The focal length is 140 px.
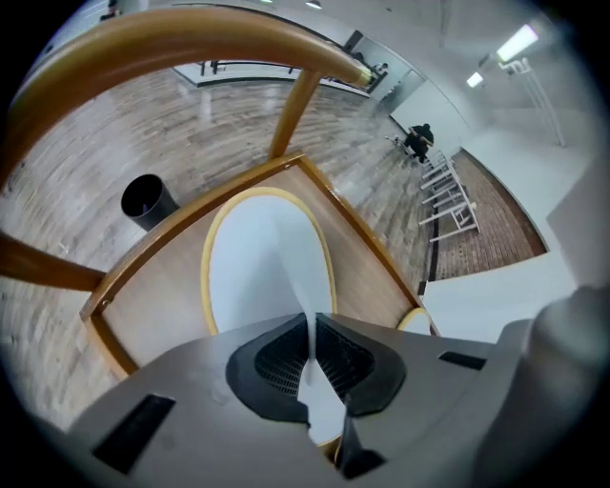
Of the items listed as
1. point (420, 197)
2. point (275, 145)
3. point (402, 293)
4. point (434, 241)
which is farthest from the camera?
point (420, 197)

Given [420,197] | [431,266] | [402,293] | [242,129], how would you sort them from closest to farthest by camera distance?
[402,293], [242,129], [431,266], [420,197]

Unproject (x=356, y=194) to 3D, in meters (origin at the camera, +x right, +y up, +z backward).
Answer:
(0.471, 0.457, -1.289)

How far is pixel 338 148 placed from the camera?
4.732 feet

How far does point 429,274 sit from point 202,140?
8.883ft

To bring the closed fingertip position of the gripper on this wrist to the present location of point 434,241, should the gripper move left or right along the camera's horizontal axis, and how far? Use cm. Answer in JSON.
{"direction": "right", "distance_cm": 195.0}

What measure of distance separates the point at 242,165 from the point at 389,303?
1103mm

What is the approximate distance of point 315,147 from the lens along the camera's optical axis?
127.3cm

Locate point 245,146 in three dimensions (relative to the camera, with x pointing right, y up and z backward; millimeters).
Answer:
(-476, 748, -941)

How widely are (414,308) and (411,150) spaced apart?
4254mm

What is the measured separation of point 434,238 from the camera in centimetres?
171.7

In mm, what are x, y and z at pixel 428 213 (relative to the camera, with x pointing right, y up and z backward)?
(2144, 515, -2086)

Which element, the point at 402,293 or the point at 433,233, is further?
the point at 433,233

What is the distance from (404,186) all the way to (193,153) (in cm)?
259.6

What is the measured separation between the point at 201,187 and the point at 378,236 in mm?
1423

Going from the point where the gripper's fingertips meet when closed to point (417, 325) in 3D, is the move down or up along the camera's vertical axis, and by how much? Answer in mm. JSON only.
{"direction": "down", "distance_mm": 77}

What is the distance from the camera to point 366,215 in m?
1.253

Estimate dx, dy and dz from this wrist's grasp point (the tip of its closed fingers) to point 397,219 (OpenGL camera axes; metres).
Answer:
(1.039, 0.324, -1.387)

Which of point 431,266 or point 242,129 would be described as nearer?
point 242,129

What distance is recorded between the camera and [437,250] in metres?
1.659

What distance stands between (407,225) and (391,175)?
794mm

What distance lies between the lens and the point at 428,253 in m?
1.654

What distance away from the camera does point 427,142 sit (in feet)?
7.198

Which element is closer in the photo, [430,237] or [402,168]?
[430,237]

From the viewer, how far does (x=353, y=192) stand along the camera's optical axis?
50.40 inches

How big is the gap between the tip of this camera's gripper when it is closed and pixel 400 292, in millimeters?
155

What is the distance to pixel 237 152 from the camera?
89.6 cm
